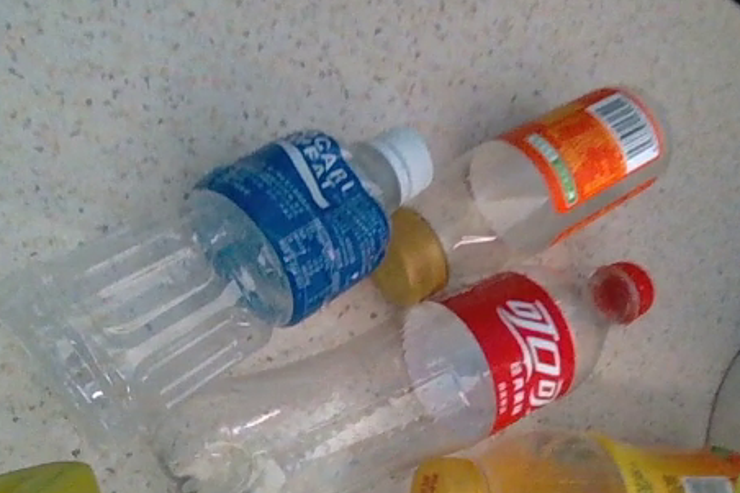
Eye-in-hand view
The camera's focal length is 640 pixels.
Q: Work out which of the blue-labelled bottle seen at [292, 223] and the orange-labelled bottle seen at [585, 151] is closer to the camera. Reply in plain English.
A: From the camera's viewpoint, the closer of the blue-labelled bottle seen at [292, 223] and the orange-labelled bottle seen at [585, 151] is the blue-labelled bottle.
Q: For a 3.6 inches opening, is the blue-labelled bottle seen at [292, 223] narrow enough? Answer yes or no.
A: yes
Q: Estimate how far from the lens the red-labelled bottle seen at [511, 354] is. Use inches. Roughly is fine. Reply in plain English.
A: Measured from the camera, the red-labelled bottle seen at [511, 354] is 10 inches away.
